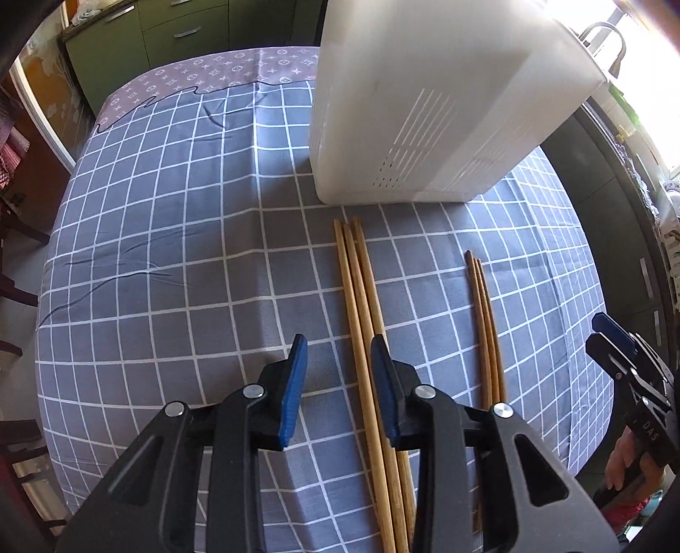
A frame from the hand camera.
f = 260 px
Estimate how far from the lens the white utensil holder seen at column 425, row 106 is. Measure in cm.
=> ~8.8 cm
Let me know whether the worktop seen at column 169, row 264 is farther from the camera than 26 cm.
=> no
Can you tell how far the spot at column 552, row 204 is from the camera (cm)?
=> ~23.3 cm
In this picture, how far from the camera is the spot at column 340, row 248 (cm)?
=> ~15.6 cm
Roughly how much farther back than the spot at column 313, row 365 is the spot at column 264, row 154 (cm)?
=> ~3.4 cm
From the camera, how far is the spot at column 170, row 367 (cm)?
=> ~11.8 cm
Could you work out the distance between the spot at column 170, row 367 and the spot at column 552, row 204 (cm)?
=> ~40.3 cm
